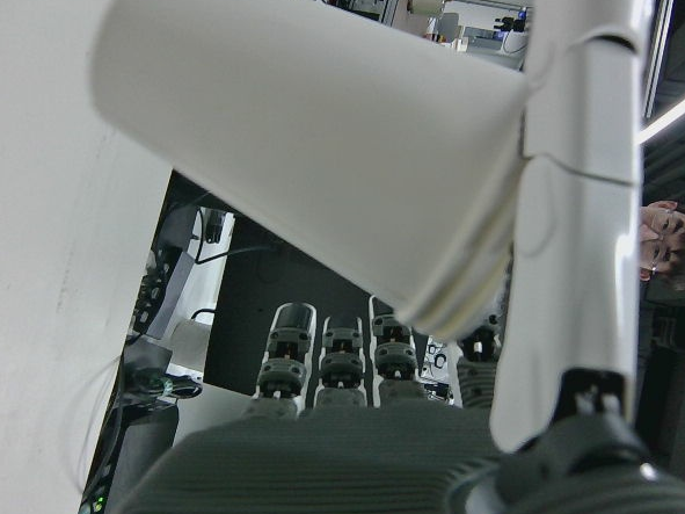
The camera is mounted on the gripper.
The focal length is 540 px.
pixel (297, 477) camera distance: 8.1 cm.
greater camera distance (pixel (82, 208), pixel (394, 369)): Pixel (82, 208).
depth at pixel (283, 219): 15.1 cm.
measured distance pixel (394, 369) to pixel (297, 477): 11.6 cm.
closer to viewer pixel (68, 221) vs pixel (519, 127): Pixel (519, 127).
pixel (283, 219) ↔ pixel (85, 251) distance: 42.0 cm.
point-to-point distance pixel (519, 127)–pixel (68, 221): 45.8 cm.
